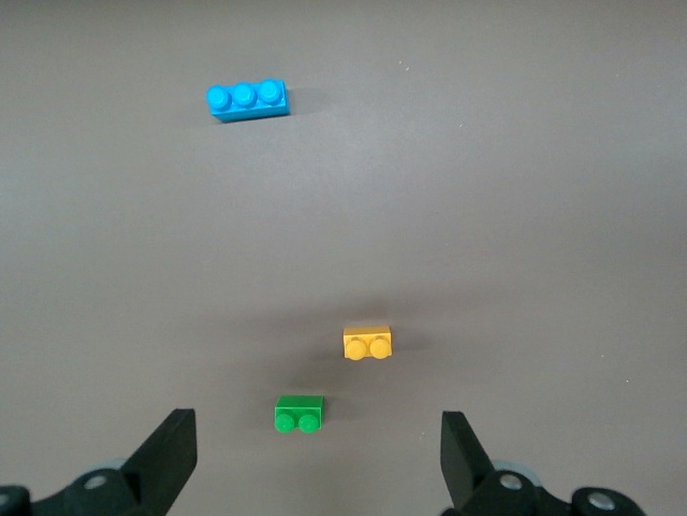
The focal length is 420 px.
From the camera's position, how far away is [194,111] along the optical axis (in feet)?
1.778

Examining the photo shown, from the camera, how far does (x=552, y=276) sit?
1.872ft

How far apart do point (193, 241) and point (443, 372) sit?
0.394 m

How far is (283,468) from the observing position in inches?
24.28

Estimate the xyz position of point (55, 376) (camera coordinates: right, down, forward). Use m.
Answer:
(-0.422, 0.165, 0.597)

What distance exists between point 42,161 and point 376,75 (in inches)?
18.07

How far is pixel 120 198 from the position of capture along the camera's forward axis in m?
0.560

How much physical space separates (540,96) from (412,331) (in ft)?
1.161

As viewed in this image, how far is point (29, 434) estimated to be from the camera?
0.609m

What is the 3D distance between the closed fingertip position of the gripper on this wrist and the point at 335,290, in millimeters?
413

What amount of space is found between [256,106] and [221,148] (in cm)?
8.6

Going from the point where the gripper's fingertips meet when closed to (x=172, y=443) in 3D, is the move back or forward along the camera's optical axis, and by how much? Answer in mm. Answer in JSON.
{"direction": "back", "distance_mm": 35}

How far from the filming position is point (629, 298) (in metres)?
0.574

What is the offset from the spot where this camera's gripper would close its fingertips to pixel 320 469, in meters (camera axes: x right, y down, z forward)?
(-0.029, 0.245, 0.452)

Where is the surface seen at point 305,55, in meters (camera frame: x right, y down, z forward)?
(-0.053, -0.265, 0.529)

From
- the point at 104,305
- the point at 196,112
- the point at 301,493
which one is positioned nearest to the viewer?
the point at 196,112

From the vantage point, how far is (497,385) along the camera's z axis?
59.3 cm

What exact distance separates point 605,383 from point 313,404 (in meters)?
0.418

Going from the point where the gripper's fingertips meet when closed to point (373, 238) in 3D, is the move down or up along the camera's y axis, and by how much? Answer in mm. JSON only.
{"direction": "up", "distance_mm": 96}

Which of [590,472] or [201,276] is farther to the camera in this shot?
[590,472]

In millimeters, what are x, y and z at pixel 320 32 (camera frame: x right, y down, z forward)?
(-34, -291, 524)

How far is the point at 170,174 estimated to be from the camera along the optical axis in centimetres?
55.5

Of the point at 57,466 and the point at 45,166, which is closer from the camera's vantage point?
the point at 45,166

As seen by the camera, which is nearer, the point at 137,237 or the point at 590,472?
the point at 137,237

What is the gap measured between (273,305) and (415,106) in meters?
0.327

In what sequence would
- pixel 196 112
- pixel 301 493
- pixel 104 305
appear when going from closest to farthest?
1. pixel 196 112
2. pixel 104 305
3. pixel 301 493

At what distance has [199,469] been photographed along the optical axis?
0.619m
